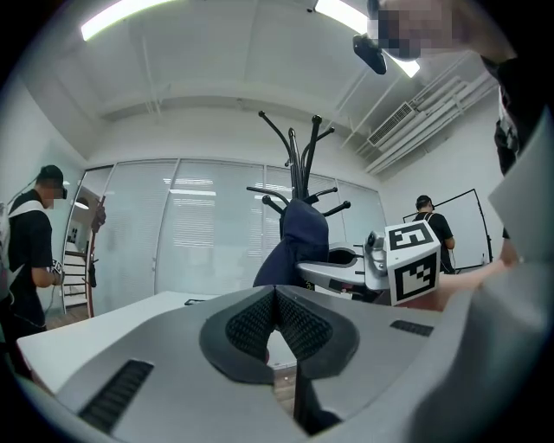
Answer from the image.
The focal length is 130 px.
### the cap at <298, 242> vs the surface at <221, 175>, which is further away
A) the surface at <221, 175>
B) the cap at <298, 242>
A

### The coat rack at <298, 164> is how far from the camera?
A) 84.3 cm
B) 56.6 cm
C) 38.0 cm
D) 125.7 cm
C

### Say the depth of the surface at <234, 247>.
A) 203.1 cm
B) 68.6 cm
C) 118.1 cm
C

